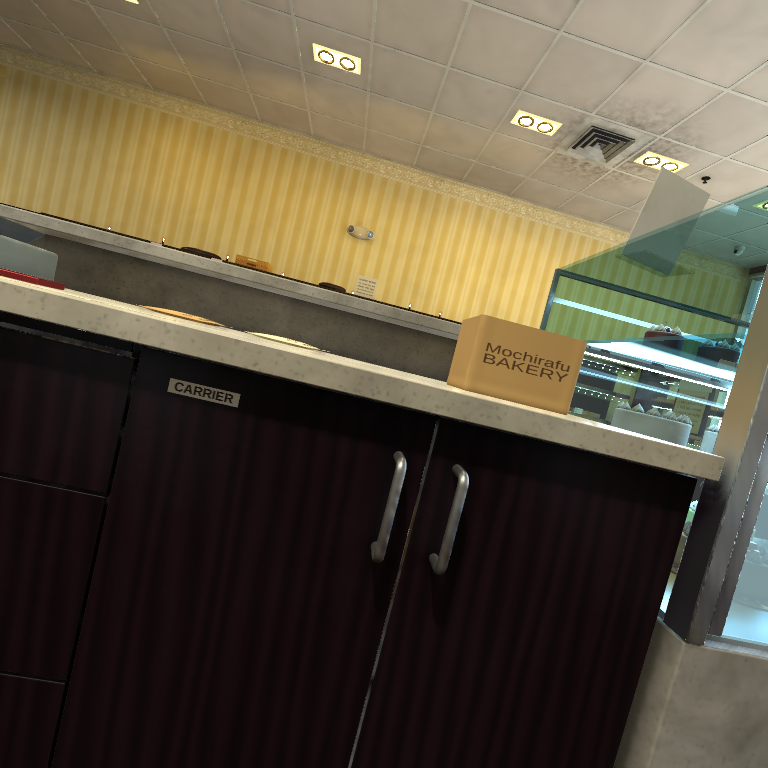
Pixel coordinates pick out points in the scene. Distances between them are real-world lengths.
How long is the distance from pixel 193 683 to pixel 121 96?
609.1 centimetres

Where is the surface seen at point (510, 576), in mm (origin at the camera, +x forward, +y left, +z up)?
(597, -181, -276)

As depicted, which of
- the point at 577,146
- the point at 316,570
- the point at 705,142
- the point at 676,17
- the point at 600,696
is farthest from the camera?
the point at 577,146

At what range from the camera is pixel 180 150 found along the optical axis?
4.759 m

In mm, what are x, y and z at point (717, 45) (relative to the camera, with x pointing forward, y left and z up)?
(2521, -2018, 2048)

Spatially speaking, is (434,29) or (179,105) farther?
(179,105)

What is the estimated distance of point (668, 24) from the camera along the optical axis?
246.6cm

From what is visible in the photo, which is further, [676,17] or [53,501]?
[676,17]

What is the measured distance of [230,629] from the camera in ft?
1.862

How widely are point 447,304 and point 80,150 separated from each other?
4.521 m

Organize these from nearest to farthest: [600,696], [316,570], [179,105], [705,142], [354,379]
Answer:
[354,379], [316,570], [600,696], [705,142], [179,105]

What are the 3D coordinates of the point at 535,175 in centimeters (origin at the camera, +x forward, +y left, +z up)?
(449.6, -163.5, 225.0)

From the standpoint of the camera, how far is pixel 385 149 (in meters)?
4.735

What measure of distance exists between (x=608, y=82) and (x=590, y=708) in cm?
380.1

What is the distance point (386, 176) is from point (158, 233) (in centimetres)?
273.8

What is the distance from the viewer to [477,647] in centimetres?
60.0

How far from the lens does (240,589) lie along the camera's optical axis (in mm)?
564

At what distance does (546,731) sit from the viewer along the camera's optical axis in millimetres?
620

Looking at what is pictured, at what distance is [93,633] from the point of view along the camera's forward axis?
55.2 centimetres

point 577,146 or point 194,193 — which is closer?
point 577,146

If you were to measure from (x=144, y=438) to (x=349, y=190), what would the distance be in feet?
16.436

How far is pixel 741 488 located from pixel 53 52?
6.664 m

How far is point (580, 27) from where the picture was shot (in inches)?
103.40
